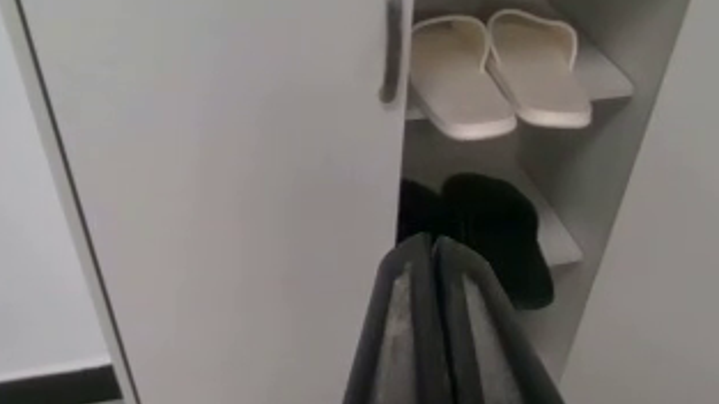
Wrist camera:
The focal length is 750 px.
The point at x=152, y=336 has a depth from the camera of 64 cm.
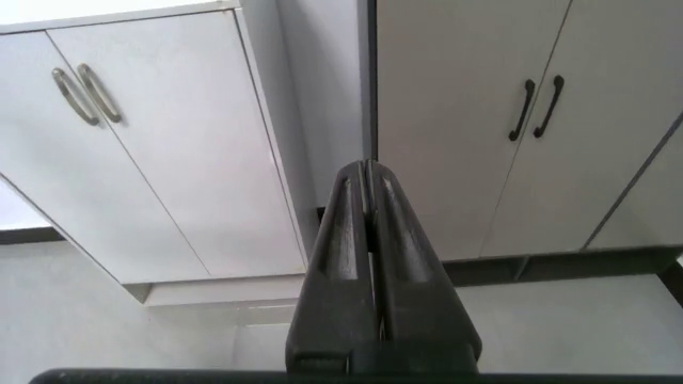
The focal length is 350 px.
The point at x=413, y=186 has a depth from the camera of 77 cm.
